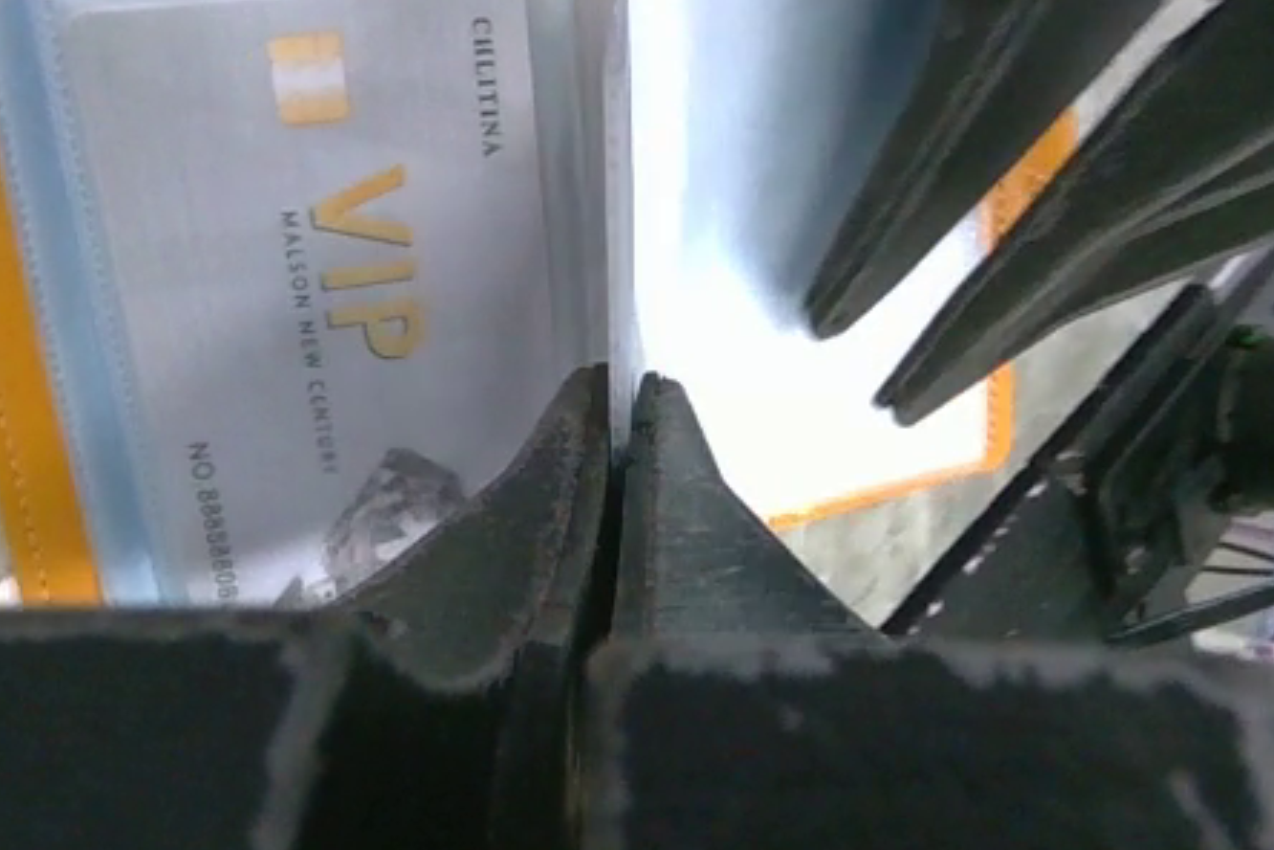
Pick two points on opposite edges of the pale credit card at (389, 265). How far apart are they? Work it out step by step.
True span: about 5.5 cm
Opposite edges: (107, 295), (549, 249)
Span in the image = sqrt((549 - 107)^2 + (295 - 249)^2) = 444 px
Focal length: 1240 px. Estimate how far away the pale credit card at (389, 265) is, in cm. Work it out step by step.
Depth = focal length * true span / span in the image = 1240 * 5.5 / 444 = 15.4 cm
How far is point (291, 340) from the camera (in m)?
0.158
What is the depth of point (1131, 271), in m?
0.169
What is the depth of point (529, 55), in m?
0.160
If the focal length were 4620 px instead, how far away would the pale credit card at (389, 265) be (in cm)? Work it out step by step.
Depth = focal length * true span / span in the image = 4620 * 5.5 / 444 = 57.2 cm
